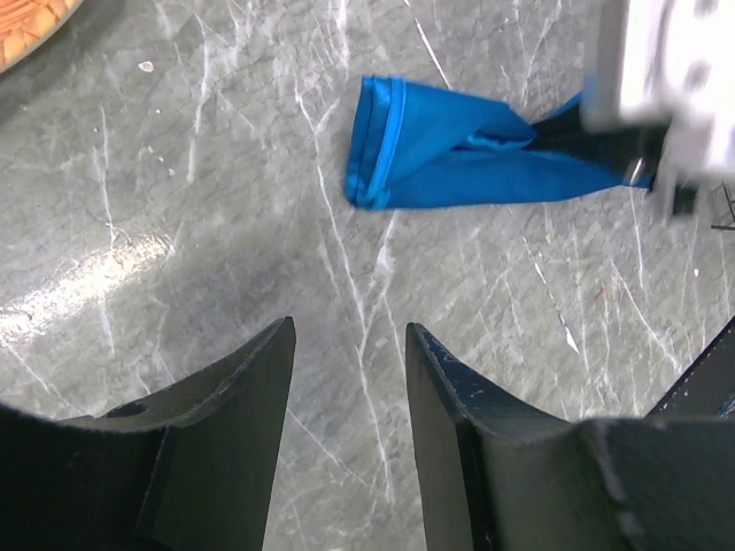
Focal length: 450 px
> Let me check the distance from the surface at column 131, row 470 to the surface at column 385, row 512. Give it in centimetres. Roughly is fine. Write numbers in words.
twenty-nine centimetres
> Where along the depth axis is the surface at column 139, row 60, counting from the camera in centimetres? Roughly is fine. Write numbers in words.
twenty-five centimetres
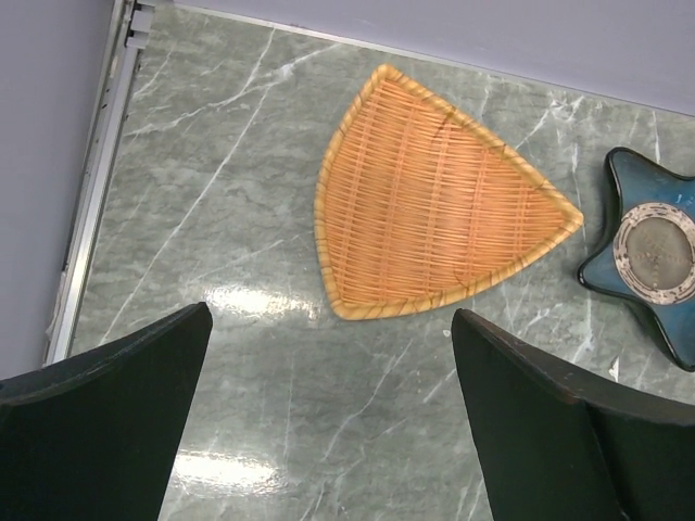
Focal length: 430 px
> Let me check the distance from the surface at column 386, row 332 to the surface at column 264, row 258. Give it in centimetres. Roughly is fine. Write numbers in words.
thirteen centimetres
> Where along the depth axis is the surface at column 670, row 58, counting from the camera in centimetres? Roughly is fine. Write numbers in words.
forty-two centimetres
